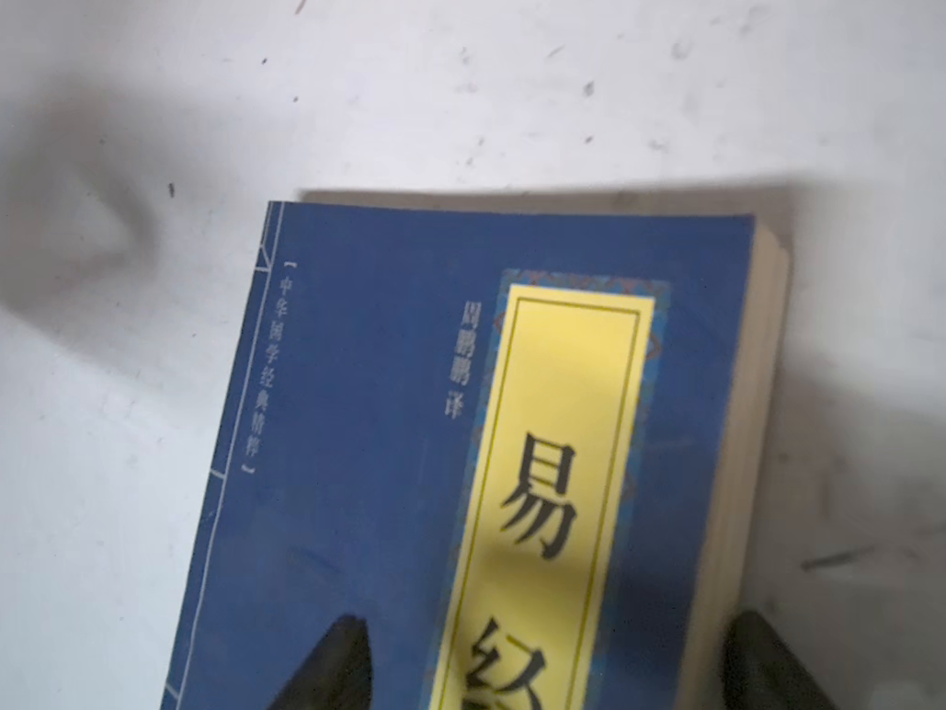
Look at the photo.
> Which direction along each gripper axis, and how far, to get the fingertips on the book in cm?
Left by 0.9 cm, up by 1.5 cm, forward by 1.9 cm.
